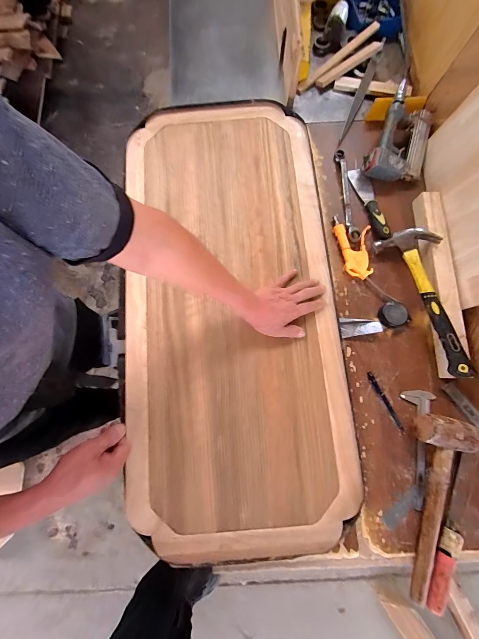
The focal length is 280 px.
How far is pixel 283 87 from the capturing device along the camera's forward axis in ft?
2.41

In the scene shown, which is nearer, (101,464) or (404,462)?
(101,464)

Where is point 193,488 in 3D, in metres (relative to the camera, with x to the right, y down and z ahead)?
(-0.089, 0.323, 0.527)

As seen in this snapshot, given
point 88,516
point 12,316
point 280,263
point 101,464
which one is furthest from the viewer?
point 88,516

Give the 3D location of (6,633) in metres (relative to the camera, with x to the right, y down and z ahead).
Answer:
(-1.011, 1.361, 1.198)

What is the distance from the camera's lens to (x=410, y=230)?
0.62m

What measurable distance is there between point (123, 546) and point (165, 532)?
1.03 metres

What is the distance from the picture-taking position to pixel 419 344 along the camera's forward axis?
1.974 ft

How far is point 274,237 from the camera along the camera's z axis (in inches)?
24.67

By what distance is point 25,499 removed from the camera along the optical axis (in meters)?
0.35

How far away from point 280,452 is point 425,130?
2.723 ft

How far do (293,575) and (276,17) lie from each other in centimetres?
193.2

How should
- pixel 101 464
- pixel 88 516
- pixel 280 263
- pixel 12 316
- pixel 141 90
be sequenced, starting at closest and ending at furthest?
pixel 12 316
pixel 101 464
pixel 280 263
pixel 88 516
pixel 141 90

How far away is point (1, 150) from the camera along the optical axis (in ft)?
0.62

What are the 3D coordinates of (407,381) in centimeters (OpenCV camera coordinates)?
(35.8, 13.2, 58.7)

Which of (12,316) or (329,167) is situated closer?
(12,316)

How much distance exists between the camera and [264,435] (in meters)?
0.55

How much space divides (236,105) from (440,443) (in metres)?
0.87

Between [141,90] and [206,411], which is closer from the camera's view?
[206,411]

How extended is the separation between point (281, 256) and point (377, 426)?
1.354ft

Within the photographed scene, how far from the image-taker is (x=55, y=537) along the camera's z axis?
1.25m

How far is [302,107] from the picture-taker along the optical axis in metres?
0.73

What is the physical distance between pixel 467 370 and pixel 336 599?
120.1 cm
